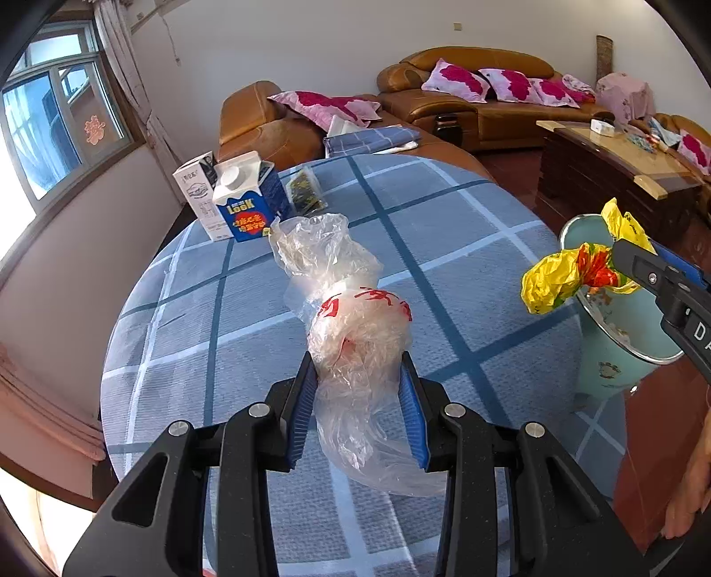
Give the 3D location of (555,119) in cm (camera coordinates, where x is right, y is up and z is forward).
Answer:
(157.1, 135.9, 139.7)

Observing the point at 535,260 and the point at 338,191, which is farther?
the point at 338,191

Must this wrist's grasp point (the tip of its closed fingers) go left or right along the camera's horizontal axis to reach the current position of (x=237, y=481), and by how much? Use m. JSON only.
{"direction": "left", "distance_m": 0.026}

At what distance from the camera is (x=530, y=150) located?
1.646 meters

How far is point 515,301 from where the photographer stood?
0.631 feet

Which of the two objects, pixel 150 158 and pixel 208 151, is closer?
pixel 150 158

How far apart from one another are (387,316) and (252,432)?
69 mm

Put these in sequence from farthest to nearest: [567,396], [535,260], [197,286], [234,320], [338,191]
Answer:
[338,191] > [197,286] > [234,320] > [535,260] > [567,396]

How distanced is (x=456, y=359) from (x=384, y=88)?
2.450 m

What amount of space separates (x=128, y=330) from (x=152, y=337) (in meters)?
0.065

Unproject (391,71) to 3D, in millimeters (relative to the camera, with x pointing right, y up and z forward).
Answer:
(294, 1842, 1727)

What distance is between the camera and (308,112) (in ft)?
3.686

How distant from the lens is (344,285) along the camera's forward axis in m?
0.127

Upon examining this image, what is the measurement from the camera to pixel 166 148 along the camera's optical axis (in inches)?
65.69

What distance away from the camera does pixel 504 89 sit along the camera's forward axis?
1.512 meters

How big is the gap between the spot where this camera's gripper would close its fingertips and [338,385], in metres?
0.028

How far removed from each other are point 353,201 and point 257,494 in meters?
0.352

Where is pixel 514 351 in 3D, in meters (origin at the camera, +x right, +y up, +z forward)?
(0.110, -0.041, 0.165)

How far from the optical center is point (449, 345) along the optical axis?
18.7cm

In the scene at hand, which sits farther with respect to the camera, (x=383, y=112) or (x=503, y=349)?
(x=383, y=112)

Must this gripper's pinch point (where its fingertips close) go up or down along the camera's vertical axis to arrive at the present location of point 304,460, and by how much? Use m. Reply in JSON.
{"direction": "down", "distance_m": 0.076}

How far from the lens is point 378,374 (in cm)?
10.5

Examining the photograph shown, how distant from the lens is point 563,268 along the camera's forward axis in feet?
0.385

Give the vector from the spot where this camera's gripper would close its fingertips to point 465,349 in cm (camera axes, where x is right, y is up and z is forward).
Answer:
(7.8, -0.6, 5.0)

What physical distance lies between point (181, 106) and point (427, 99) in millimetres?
2032

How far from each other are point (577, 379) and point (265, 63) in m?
2.652

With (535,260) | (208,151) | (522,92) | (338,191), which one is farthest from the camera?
(208,151)
